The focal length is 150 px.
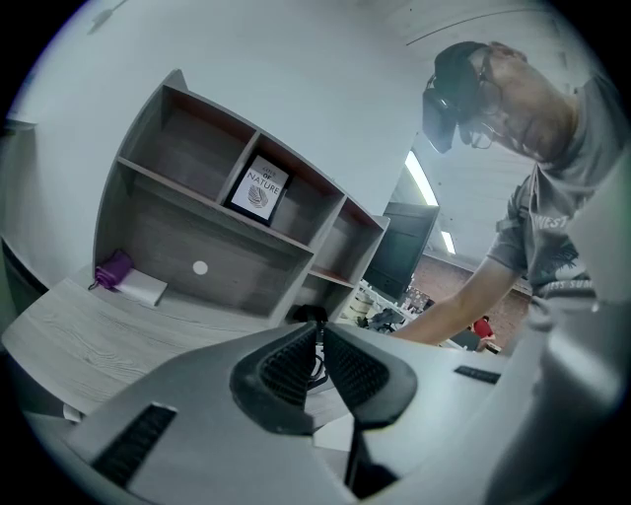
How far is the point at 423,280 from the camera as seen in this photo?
14.418ft

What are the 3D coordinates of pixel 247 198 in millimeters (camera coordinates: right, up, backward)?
(-206, 156, -408)

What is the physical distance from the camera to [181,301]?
377 millimetres

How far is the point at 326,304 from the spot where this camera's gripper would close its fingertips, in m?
0.63

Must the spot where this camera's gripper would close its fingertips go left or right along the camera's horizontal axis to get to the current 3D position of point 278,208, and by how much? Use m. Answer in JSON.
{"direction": "left", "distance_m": 0.141}

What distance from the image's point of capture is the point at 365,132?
55.4 cm

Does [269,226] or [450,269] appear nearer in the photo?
[269,226]

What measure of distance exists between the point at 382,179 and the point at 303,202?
1.478ft

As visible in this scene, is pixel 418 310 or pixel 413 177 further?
pixel 418 310

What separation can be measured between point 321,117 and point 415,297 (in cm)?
268.3

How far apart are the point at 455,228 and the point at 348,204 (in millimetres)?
3865

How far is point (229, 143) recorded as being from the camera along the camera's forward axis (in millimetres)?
359

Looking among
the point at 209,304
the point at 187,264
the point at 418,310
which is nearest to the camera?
the point at 187,264

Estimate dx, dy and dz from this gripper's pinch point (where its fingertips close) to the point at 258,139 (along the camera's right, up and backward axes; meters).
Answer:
(-0.162, 0.349, -0.216)

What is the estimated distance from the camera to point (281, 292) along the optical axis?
21.81 inches

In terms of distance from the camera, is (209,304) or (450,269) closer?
(209,304)

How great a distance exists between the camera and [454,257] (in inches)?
149.20

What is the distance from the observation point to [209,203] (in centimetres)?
29.3

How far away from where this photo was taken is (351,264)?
0.67 metres

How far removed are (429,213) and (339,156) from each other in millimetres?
776

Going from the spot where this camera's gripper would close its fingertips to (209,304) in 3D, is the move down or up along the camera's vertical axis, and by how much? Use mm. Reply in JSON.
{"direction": "down", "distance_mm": 139}

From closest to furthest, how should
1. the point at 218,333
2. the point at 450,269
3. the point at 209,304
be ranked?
1. the point at 218,333
2. the point at 209,304
3. the point at 450,269

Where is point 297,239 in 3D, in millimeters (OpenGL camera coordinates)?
(-76, 45, -565)

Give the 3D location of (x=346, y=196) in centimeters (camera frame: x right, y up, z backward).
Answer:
(9.6, 17.6, -46.1)

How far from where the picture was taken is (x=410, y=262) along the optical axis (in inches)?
35.19

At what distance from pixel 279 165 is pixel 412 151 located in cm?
164.9

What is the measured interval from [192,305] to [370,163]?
0.92 m
